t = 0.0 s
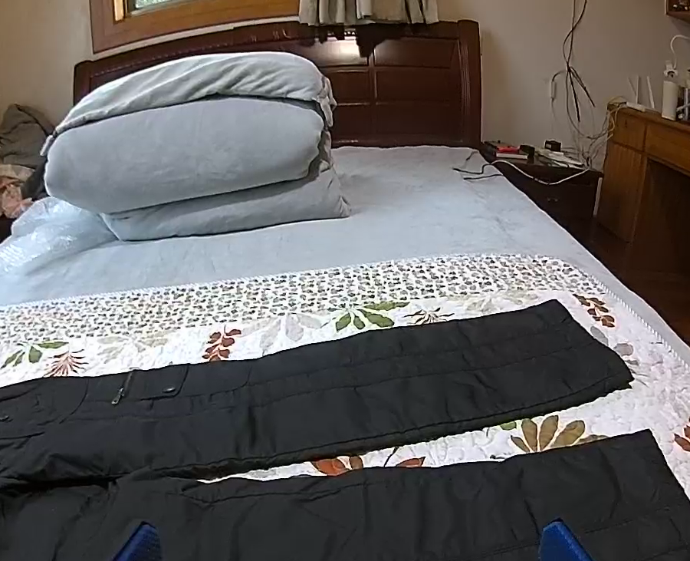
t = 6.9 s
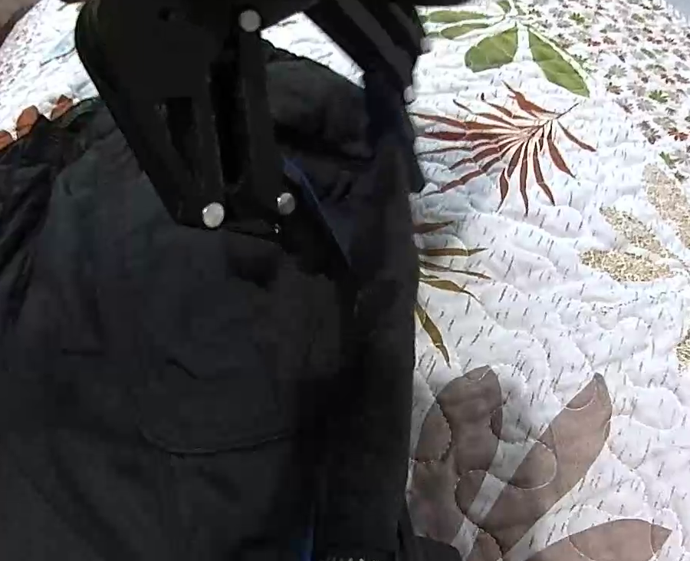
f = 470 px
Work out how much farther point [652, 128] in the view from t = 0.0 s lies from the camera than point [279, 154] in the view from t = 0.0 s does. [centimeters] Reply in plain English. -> The offset in depth of point [652, 128] in the view from t = 0.0 s relative to point [279, 154] in the view from t = 0.0 s is 69.7 cm.
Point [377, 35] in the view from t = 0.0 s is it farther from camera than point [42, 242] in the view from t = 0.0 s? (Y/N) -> Y.
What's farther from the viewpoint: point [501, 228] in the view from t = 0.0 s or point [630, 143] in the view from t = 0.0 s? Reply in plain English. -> Looking at point [501, 228] in the view from t = 0.0 s and point [630, 143] in the view from t = 0.0 s, the one further back is point [630, 143] in the view from t = 0.0 s.
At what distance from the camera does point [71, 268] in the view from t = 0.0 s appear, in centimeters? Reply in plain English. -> Seen from the camera, point [71, 268] in the view from t = 0.0 s lies at a depth of 109.4 cm.
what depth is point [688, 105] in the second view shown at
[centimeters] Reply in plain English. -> Point [688, 105] in the second view shown appears at a camera distance of 24.4 cm.
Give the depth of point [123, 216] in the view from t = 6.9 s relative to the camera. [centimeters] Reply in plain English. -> The distance between the lens and point [123, 216] in the view from t = 6.9 s is 23.3 cm.
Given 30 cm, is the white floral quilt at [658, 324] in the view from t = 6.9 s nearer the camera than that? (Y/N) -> Y.
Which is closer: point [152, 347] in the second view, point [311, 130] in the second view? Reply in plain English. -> Out of point [152, 347] in the second view and point [311, 130] in the second view, closest to the camera is point [152, 347] in the second view.
